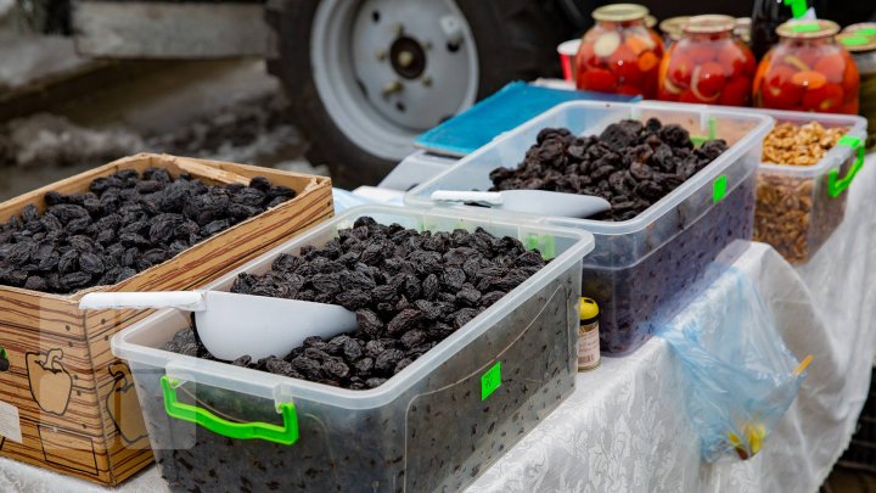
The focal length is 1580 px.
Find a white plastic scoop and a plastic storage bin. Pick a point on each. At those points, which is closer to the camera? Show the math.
White plastic scoop: pixel (240, 318), depth ≈ 150.3 cm
Plastic storage bin: pixel (650, 236), depth ≈ 173.7 cm
Comparison: 150.3 < 173.7
Closer: white plastic scoop
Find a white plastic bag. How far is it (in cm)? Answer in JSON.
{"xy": [733, 369], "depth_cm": 182.4}
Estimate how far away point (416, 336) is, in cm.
149.1
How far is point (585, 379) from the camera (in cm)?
171.6
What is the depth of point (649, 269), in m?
1.748
